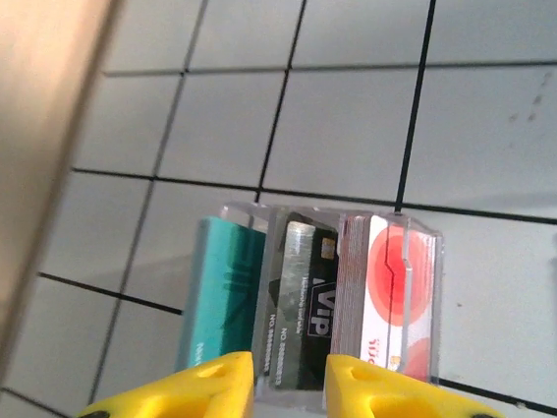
(1) how much further forward from the gripper tips to the teal card located at (221, 289)
(A) 0.10 m
(B) 0.22 m
Solution: (A)
(2) How far sideways must you move the gripper to be aligned with the teal card located at (221, 289)?
(A) 0.03 m left
(B) 0.03 m right
Solution: (A)
(3) Tell me the sideways distance I'd have to cover to line up with the red-spotted white card located at (388, 289).
(A) 0.05 m right
(B) 0.05 m left
Solution: (A)
(4) Forward distance along the tool axis, fingertips to the glossy black card located at (300, 299)?
(A) 0.06 m
(B) 0.04 m
(C) 0.10 m
(D) 0.02 m
Solution: (C)
(5) Can you tell how far the red-spotted white card located at (388, 289) is from the camera?
(A) 0.20 m
(B) 0.05 m
(C) 0.10 m
(D) 0.03 m
Solution: (A)
